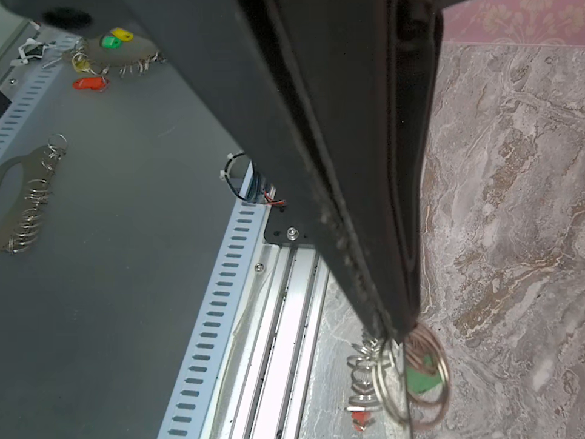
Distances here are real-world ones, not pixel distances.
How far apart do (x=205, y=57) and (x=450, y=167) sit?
0.46 meters

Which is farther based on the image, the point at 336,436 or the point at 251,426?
the point at 251,426

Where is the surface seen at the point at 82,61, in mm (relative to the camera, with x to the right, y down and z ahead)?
(-295, -217, 753)

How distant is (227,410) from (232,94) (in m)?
0.39

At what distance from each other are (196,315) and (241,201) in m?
0.14

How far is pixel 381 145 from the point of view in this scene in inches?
2.89

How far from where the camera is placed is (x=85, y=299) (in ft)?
1.71

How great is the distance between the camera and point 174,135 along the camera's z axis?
62.7cm

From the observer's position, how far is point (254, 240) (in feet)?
1.65

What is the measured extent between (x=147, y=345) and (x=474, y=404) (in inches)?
13.22

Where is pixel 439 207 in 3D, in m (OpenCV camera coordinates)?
(0.173, -0.014, 0.458)

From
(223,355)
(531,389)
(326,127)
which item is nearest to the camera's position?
(326,127)

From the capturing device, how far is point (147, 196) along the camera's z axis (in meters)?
0.58

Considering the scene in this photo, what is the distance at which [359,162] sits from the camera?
0.08 metres

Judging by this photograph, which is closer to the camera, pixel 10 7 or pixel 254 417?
pixel 10 7

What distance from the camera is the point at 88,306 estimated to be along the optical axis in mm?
515

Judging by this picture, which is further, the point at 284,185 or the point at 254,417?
the point at 254,417

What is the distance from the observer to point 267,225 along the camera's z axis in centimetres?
50.1

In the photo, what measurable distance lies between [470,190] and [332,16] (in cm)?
44.1

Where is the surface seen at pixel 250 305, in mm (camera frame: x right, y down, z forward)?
(-39, 88, 460)

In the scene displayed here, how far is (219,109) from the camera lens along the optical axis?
7.9 cm

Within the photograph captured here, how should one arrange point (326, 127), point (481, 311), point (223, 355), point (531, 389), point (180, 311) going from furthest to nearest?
point (180, 311) → point (223, 355) → point (481, 311) → point (531, 389) → point (326, 127)

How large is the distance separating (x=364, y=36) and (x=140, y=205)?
53.9cm
